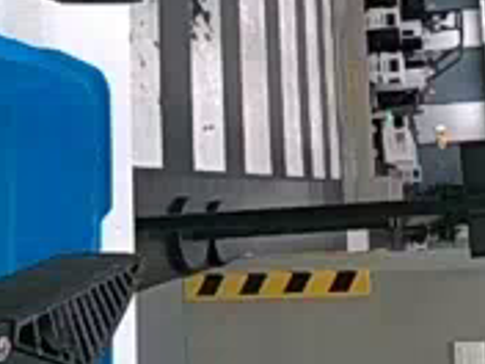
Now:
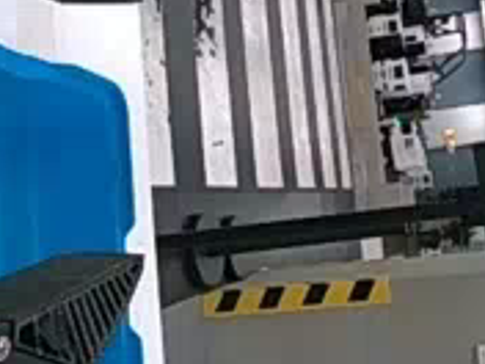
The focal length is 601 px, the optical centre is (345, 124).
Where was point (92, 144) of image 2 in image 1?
[73, 130]
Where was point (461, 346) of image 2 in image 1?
[439, 342]
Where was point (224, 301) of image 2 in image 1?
[206, 285]
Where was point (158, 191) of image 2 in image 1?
[146, 173]
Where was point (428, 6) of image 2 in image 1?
[427, 1]
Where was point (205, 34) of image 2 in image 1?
[200, 18]
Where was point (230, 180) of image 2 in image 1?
[218, 165]
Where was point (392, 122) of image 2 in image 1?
[385, 115]
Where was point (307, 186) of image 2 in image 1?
[296, 174]
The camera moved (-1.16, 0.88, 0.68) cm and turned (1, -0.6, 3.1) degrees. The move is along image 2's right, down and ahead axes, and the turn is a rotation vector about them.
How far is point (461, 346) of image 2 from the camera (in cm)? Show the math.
In image 1: (439, 342)
Lens distortion: small
Corrected for the turn = (439, 342) rotated by (-1, 0.6, -3.1) degrees = (458, 349)
Parallax in x = 458 - 461 = -3 px, too small to triangulate
Depth ≈ 231.0 cm
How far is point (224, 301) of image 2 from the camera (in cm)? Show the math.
In image 1: (206, 285)
Lens distortion: small
Corrected for the turn = (206, 285) rotated by (-1, 0.6, -3.1) degrees = (221, 303)
Parallax in x = 221 - 224 = -3 px, too small to triangulate
Depth ≈ 250.4 cm
